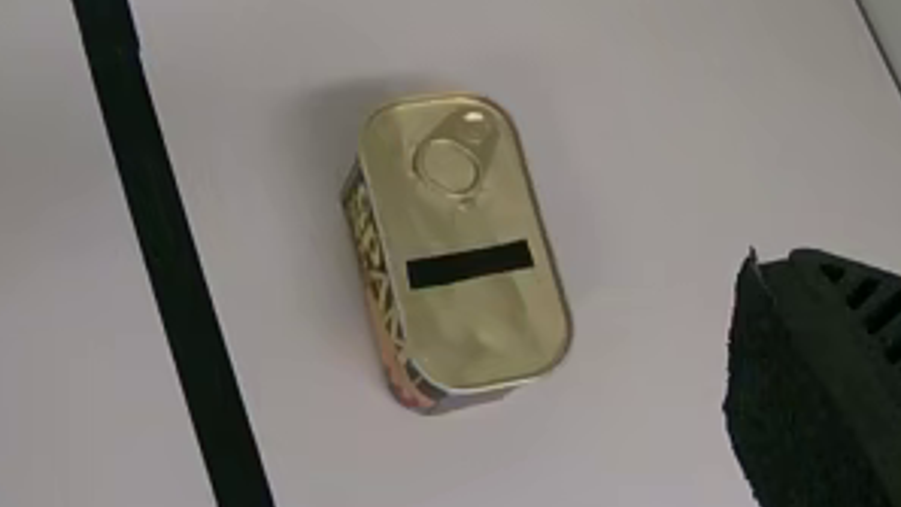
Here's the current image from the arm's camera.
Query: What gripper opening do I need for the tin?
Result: 6.4 cm
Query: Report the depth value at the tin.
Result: 38.8 cm
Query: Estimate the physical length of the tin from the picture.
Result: 10.4 cm
